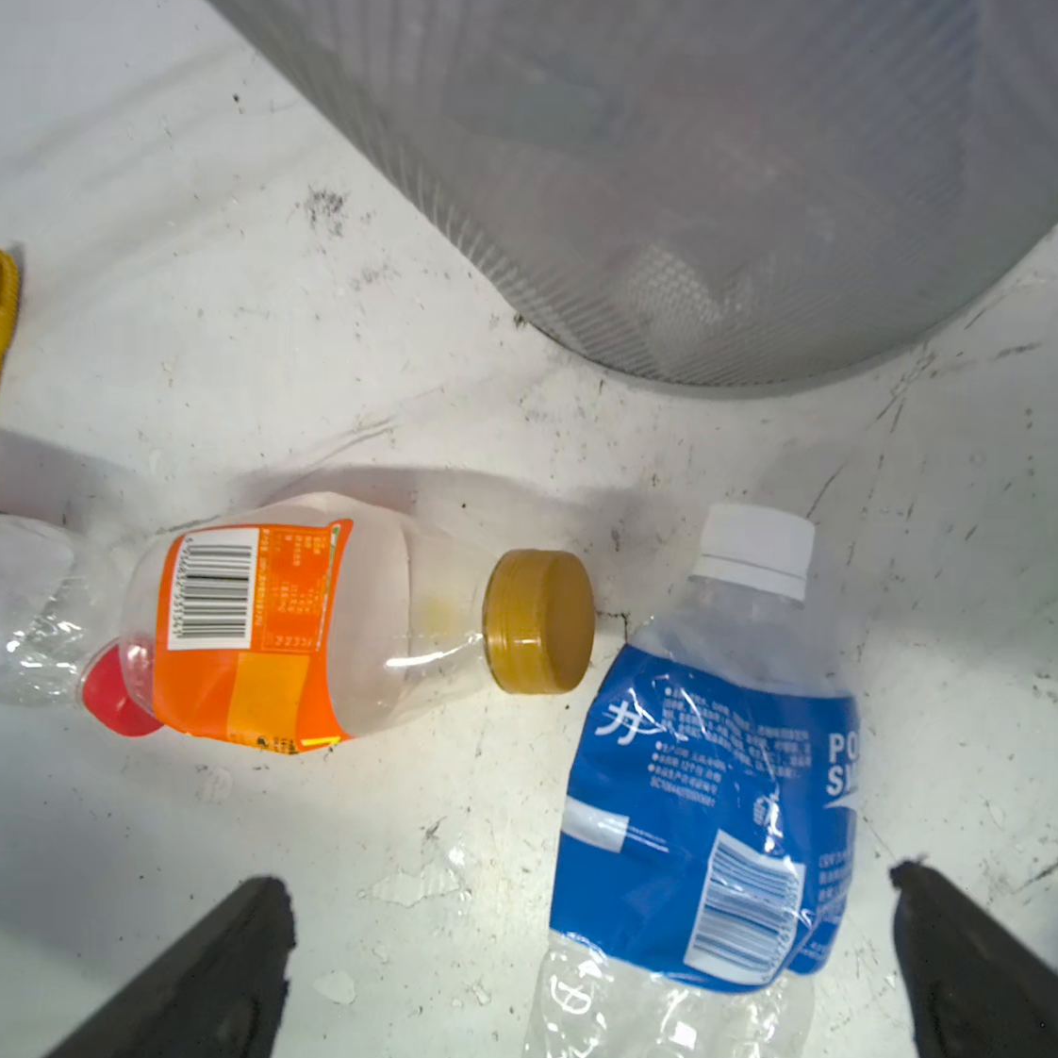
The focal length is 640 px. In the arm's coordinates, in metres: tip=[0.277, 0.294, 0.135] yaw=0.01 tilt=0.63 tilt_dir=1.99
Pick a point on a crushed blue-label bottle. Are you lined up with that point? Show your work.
Crushed blue-label bottle: pixel (708, 807)
Going straight down, the gripper lands at: (655, 781)
Gap right in the image ≈ 0.013 m
Gap up in the image ≈ -0.004 m
Image right, in the arm's axes = (cos(yaw), sin(yaw)) = (cos(0.01), sin(0.01)) = (1.000, 0.010)
Image up, in the arm's axes = (-sin(yaw), cos(yaw)) = (-0.010, 1.000)
Move = gap right × image right + gap up × image up = 0.013 × (1.000, 0.010) + (-0.004) × (-0.010, 1.000) = (0.013, -0.004) m
Goal = tip + move = (0.277, 0.294) + (0.013, -0.004) = (0.290, 0.290) m
Distance to move = √(0.013² + (-0.004)²) = 0.014 m
Lined up (within 0.02 m)? 0.014 < 0.02, so yes
